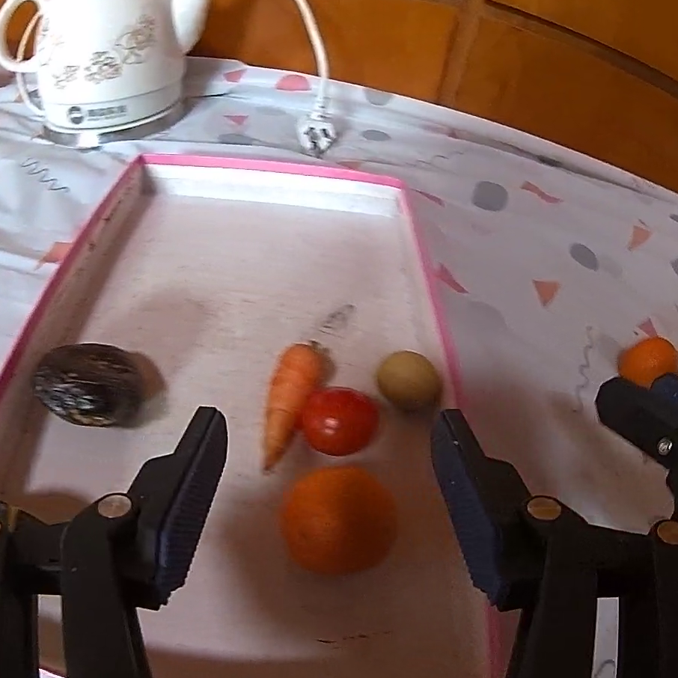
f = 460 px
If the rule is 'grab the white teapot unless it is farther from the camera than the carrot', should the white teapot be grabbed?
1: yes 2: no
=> 2
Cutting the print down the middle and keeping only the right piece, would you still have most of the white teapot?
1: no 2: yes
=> 1
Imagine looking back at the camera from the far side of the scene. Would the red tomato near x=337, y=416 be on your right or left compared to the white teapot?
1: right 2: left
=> 2
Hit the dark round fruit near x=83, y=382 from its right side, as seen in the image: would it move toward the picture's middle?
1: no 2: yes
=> 1
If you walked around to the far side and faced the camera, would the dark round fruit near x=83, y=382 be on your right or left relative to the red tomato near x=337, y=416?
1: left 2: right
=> 2
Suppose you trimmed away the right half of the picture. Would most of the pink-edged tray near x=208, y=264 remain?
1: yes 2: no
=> 1
